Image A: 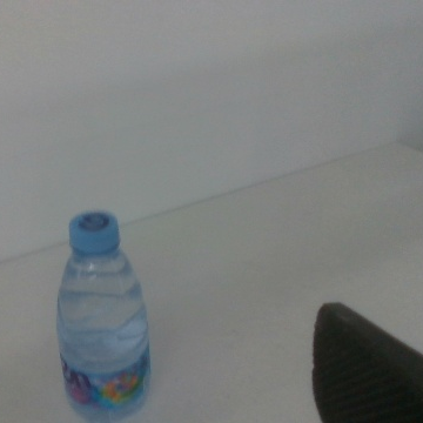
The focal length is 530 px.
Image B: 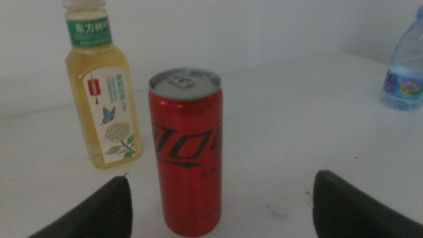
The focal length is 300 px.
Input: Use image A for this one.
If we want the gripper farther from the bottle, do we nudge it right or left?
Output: Right.
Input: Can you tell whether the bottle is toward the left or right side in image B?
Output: Left.
